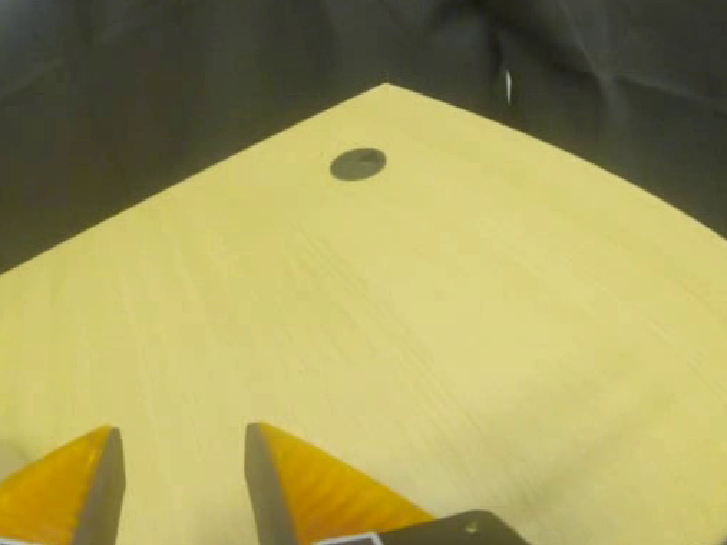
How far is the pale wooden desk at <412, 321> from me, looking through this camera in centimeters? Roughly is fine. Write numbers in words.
Twenty-eight centimetres.
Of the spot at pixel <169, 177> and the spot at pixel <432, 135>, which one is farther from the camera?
The spot at pixel <169, 177>.
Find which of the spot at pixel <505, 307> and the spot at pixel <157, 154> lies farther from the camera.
The spot at pixel <157, 154>.
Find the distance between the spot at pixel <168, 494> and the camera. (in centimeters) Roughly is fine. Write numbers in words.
Twenty-one centimetres.
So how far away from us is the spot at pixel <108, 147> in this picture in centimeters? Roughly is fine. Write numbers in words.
Forty-eight centimetres.
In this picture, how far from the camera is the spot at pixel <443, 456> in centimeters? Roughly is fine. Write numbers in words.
Twenty-one centimetres.
